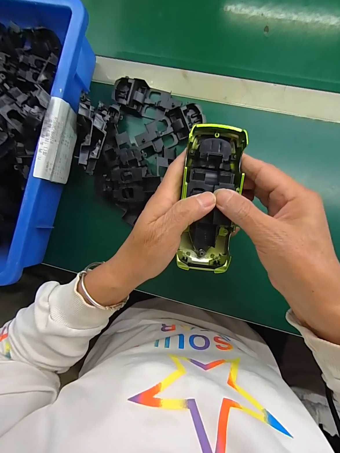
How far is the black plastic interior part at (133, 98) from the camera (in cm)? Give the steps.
Edges: (142, 79), (131, 113)
Actual size ≈ 5.4 cm
Size in the image = sqrt((142 - 131)^2 + (113 - 79)^2) = 36 px
Focal length ≈ 220 px
Depth = focal length * actual size / size in the image = 220 * 5.4 / 36 = 33.0 cm
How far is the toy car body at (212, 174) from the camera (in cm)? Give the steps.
Edges: (220, 124), (202, 270)
Actual size ≈ 13.9 cm
Size in the image = sqrt((220 - 202)^2 + (270 - 124)^2) = 147 px
Depth = focal length * actual size / size in the image = 220 * 13.9 / 147 = 20.8 cm
